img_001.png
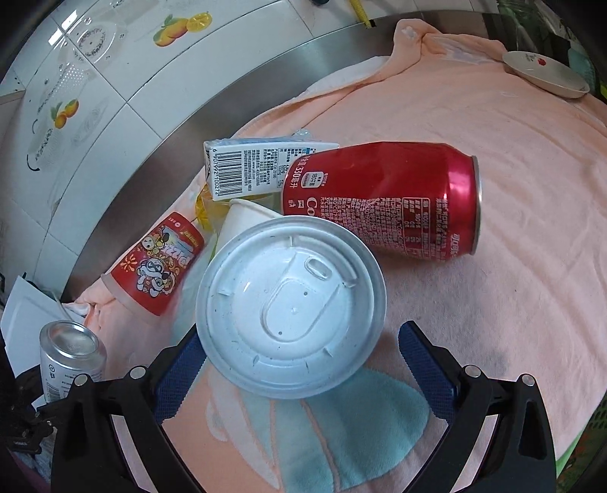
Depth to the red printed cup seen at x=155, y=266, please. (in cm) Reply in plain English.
Roughly 20 cm.
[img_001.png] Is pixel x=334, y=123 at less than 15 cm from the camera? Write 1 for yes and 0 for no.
0
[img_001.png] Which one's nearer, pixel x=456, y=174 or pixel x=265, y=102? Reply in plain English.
Pixel x=456, y=174 is closest.
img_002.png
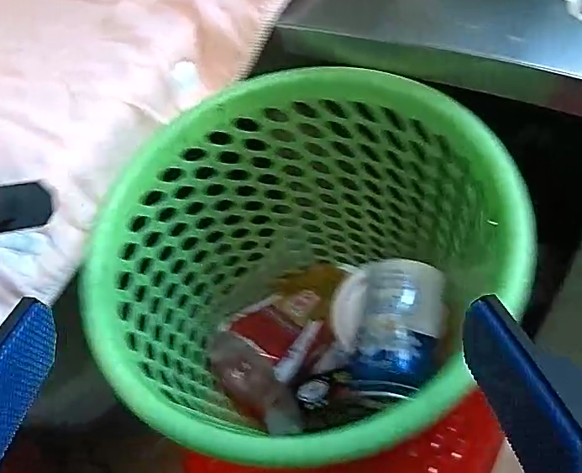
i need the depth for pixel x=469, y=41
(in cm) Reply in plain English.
31 cm.
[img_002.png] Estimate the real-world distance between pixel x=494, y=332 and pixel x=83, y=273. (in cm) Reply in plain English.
30 cm or so.
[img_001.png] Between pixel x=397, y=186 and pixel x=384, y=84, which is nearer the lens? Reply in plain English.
Closer: pixel x=397, y=186
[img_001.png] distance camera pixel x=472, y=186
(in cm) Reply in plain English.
About 8 cm.
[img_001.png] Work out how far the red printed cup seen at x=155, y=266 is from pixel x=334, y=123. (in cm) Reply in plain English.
I get 28 cm.
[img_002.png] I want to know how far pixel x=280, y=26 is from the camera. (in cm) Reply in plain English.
36 cm, roughly.
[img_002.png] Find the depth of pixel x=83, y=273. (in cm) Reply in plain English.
34 cm.
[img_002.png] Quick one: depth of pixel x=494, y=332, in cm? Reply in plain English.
Somewhere near 10 cm.
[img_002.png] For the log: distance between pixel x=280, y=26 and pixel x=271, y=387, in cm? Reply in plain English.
28 cm or so.
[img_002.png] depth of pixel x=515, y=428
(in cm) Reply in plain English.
Around 9 cm.
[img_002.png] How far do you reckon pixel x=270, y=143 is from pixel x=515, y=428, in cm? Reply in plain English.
~34 cm
